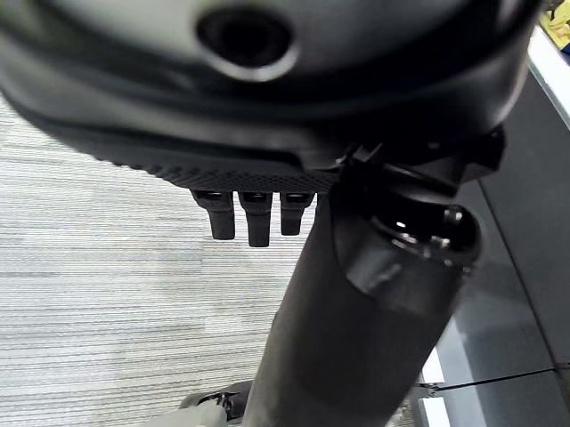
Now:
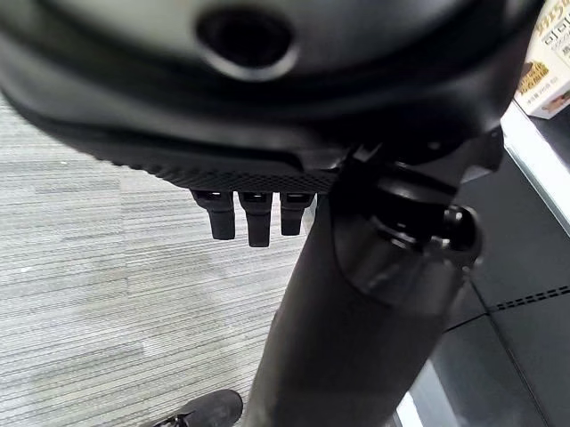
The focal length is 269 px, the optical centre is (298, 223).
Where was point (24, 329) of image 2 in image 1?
[115, 288]
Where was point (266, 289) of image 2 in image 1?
hidden
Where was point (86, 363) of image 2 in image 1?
[158, 327]
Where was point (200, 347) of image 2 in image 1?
[251, 336]
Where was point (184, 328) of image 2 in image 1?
[240, 316]
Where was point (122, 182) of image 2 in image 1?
hidden
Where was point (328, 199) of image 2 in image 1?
on the gripper
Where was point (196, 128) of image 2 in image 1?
on the gripper
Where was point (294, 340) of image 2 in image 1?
on the gripper
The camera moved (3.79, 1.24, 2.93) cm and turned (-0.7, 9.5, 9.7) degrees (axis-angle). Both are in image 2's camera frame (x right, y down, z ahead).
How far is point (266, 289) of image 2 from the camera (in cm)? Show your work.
Same point in image 1: hidden, so can't triangulate
Estimated depth: about 60.4 cm
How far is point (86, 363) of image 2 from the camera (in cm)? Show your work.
Same point in image 1: (158, 327)
Lens distortion: small
With the camera's turn undone = (158, 327) rotated by (0.7, -9.5, -9.7) degrees = (119, 362)
Shift in x = 119 - 86 = 33 px
Pixels from centre = 119 - 298 = -179 px
Depth = (focal length * move right - pixels from centre * move ahead) / shift = (269 * 3.79 - (-179) * 2.93) / 33 = (1019.51 - (-524.47)) / 33 = 1543.98 / 33 = 46.8 cm
